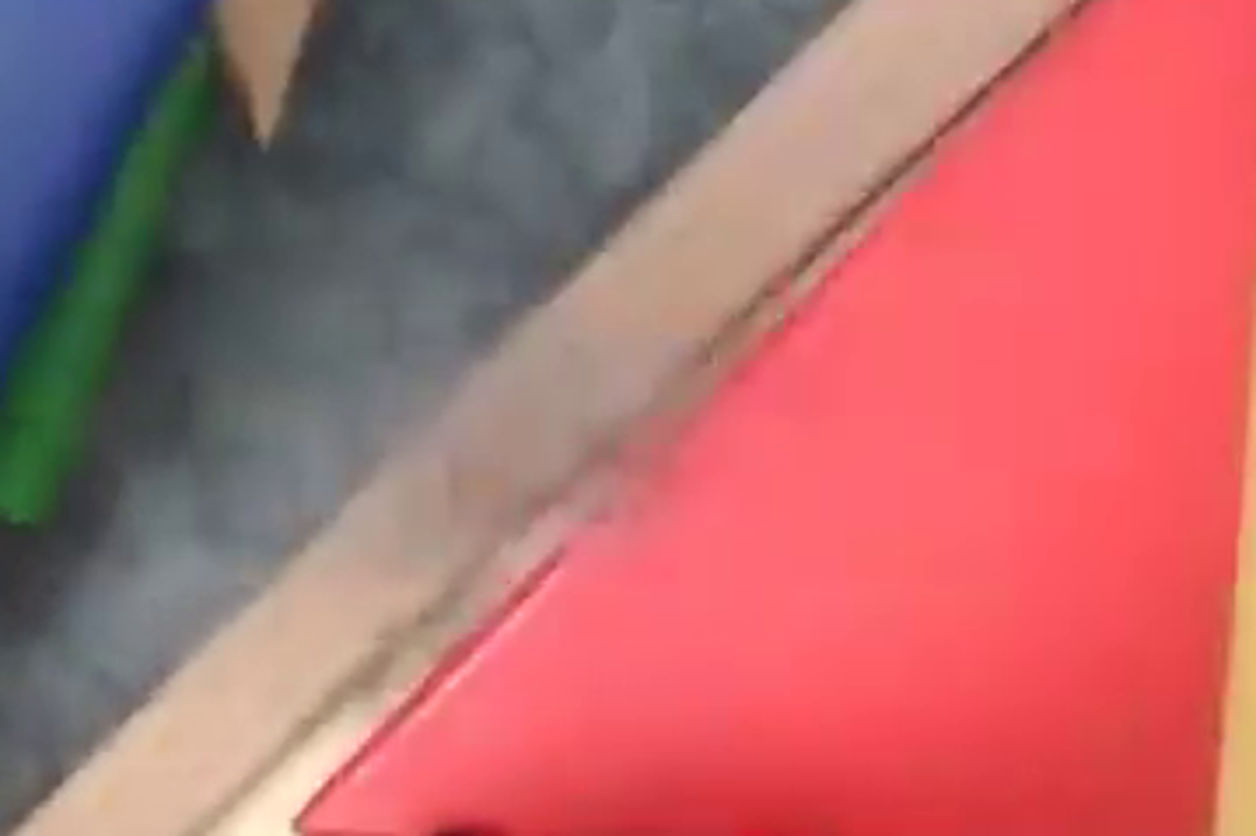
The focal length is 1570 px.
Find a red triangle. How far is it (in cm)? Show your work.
Pixel: (911, 603)
Endpoints: (784, 323), (1219, 738)
Size in the image = √((1219 - 784)² + (738 - 323)²) = 601 px
Actual size ≈ 4.4 cm
Depth = focal length · actual size / size in the image = 1570 · 4.4 / 601 = 11.5 cm
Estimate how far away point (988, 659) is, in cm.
11.5
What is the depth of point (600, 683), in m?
0.116
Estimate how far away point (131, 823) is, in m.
0.123
